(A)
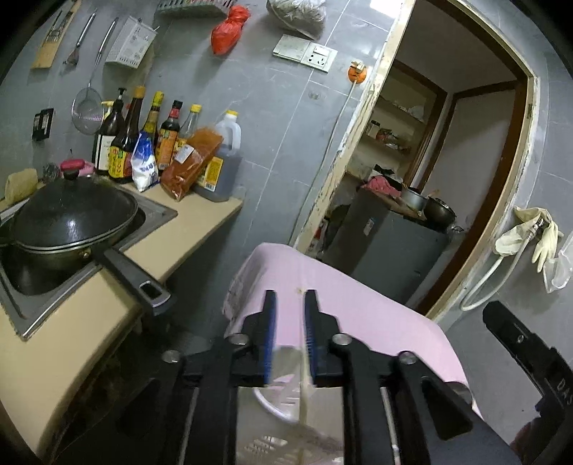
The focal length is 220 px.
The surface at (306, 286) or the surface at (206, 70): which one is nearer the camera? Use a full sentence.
Measured from the camera, the closer of the surface at (306, 286) and the surface at (206, 70) is the surface at (306, 286).
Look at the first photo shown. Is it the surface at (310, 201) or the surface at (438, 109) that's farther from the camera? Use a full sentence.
As for the surface at (310, 201) and the surface at (438, 109), the farther away is the surface at (438, 109).
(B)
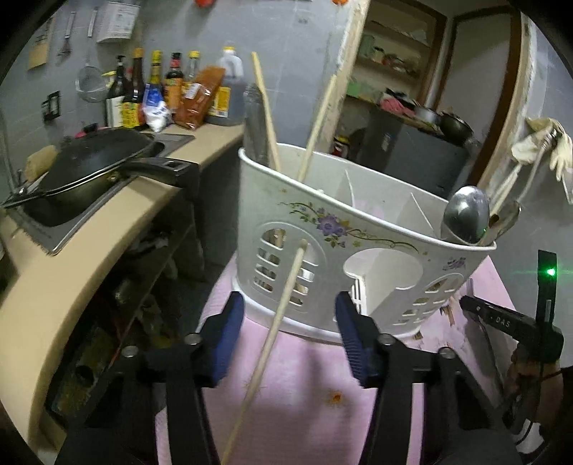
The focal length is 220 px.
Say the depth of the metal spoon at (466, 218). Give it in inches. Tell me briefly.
The metal spoon at (466, 218) sits 3.8in from the camera.
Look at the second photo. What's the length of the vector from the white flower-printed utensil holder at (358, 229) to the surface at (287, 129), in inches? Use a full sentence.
The real-world distance between the white flower-printed utensil holder at (358, 229) and the surface at (287, 129) is approximately 25.6in.
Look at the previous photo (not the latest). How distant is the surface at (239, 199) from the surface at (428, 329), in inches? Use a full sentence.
The distance of the surface at (428, 329) from the surface at (239, 199) is about 25.2in.
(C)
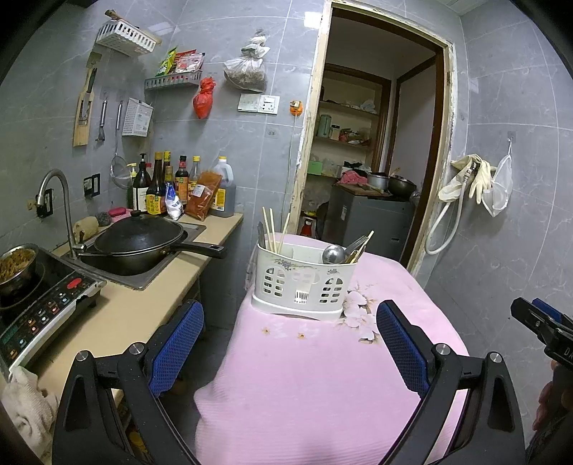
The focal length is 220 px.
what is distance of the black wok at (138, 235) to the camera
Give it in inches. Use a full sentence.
The estimated depth of the black wok at (138, 235) from the camera is 20.6in.
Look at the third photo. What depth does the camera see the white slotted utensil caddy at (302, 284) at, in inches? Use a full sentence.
The image puts the white slotted utensil caddy at (302, 284) at a depth of 15.2in.
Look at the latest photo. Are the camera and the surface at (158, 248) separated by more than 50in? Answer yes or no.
no
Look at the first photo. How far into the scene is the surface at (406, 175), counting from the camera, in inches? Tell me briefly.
The surface at (406, 175) appears at a camera distance of 66.0in.
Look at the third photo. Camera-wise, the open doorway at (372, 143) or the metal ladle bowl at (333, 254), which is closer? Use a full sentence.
Checking the open doorway at (372, 143) against the metal ladle bowl at (333, 254), the one with less depth is the metal ladle bowl.
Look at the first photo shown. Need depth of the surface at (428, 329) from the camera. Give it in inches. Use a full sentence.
Along the camera's viewing axis, the surface at (428, 329) is 16.2in out.
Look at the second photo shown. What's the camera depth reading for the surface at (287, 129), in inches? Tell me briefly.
The surface at (287, 129) appears at a camera distance of 25.3in.
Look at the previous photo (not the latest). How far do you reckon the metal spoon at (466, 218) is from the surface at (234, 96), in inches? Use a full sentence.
The distance of the metal spoon at (466, 218) from the surface at (234, 96) is about 24.7in.
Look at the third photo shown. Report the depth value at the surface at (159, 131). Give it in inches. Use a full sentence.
The camera sees the surface at (159, 131) at a depth of 32.8in.
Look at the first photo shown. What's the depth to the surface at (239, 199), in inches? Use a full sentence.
The range from the camera to the surface at (239, 199) is 26.1in.
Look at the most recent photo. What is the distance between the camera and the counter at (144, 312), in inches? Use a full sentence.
The camera sees the counter at (144, 312) at a depth of 13.1in.
